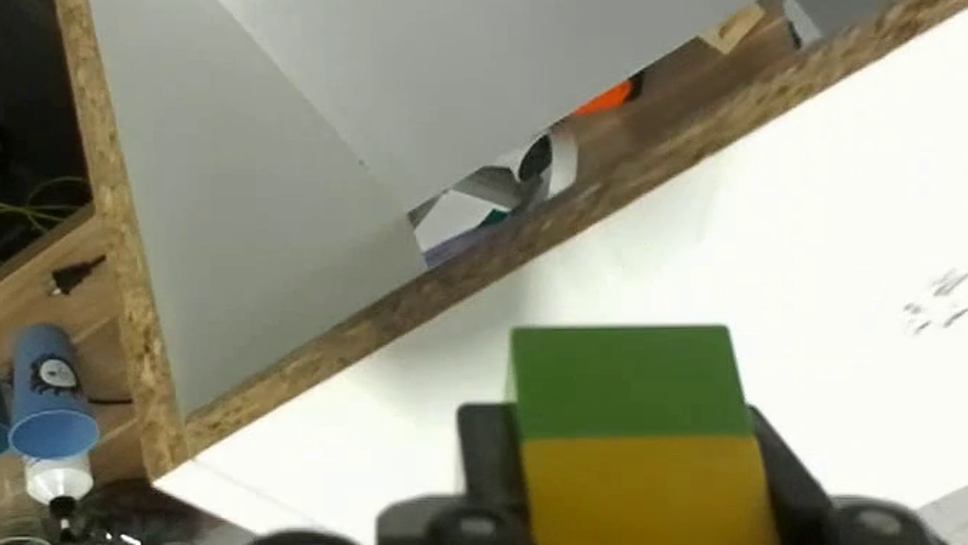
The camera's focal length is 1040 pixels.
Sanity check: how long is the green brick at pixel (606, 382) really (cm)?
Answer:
~3.5 centimeters
